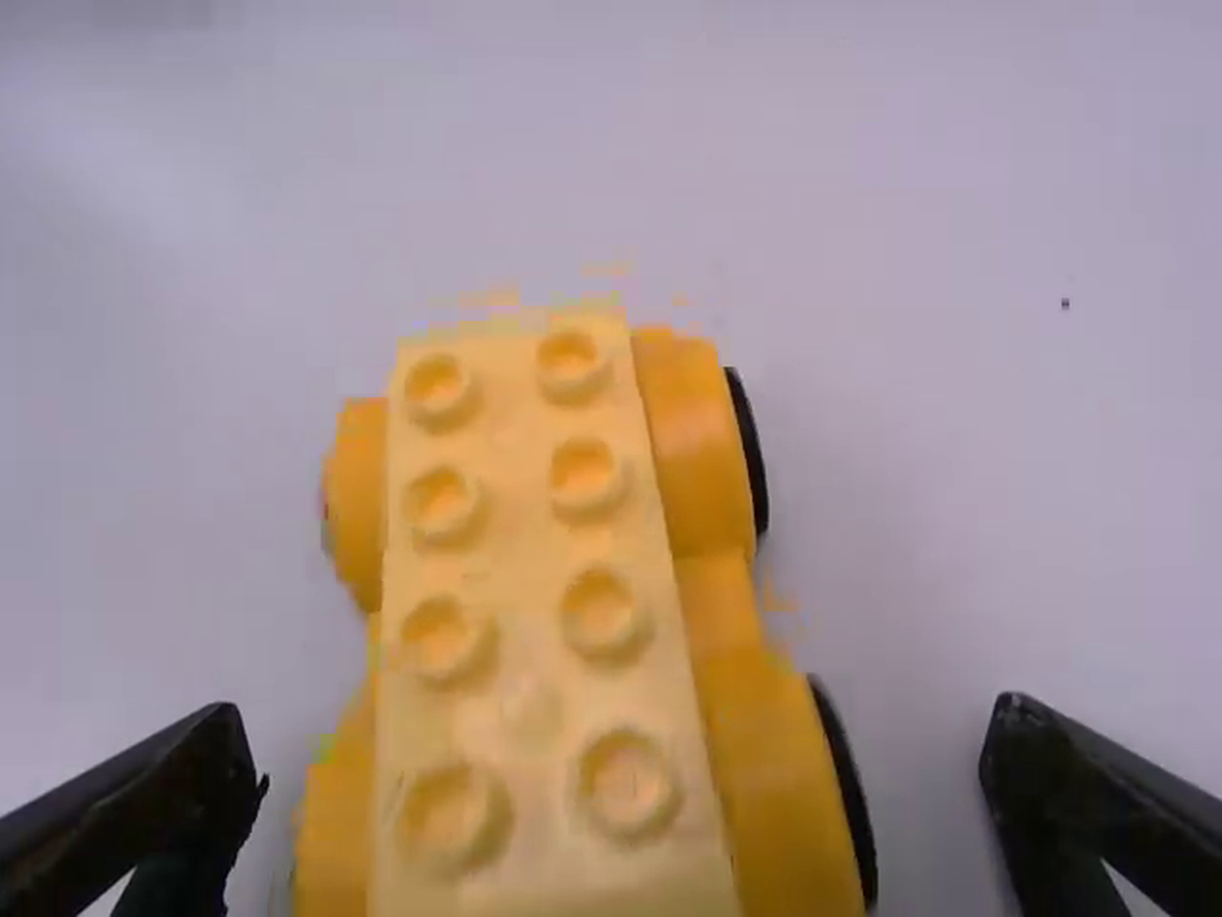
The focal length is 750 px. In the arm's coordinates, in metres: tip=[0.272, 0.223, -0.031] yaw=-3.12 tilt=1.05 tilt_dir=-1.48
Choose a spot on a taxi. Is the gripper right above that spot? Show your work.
Taxi: pixel (545, 629)
Where the gripper would land: (618, 742)
Gap right in the picture ~ -0.004 m
Gap up in the picture ~ 0.004 m
Picture right, in the arm's axes = (cos(yaw), sin(yaw)) = (cos(-3.12), sin(-3.12)) = (-1.000, -0.022)
Picture up, in the arm's axes = (-sin(yaw), cos(yaw)) = (0.022, -1.000)
Move = gap right * picture right + gap up * picture up = -0.004 * (-1.000, -0.022) + 0.004 * (0.022, -1.000) = (0.004, -0.004) m
Goal = tip + move = (0.272, 0.223) + (0.004, -0.004) = (0.276, 0.219) m
Length of the move = sqrt(0.004**2 + (-0.004)**2) = 0.006 m
Lined up (within 0.02 m)? 0.006 < 0.02, so yes
